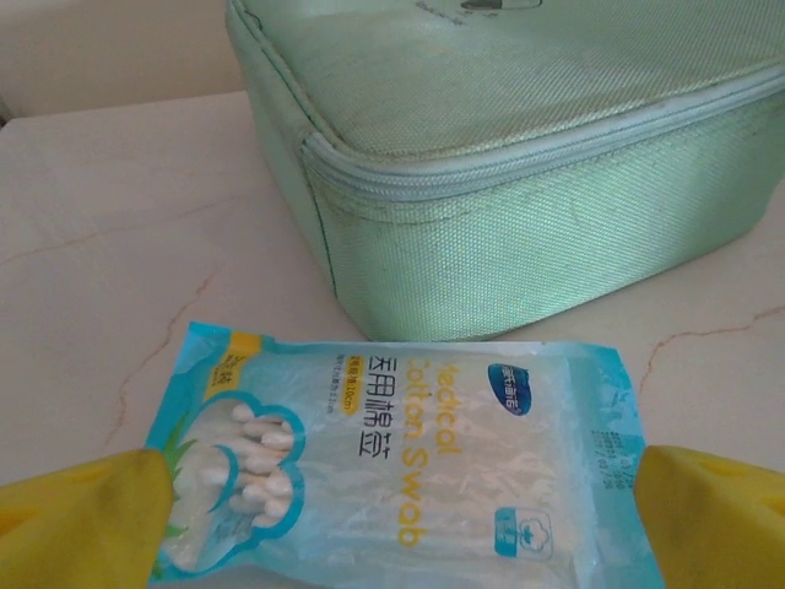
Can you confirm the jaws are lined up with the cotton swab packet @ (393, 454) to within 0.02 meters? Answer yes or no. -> No
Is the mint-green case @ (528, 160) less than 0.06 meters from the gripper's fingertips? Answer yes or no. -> No
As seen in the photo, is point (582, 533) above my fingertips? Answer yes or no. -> No
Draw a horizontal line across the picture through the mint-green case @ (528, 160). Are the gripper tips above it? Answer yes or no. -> No
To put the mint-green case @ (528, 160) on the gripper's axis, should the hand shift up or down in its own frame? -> Up
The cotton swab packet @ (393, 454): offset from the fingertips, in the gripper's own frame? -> 0.002 meters to the left, 0.044 meters down and 0.050 meters forward
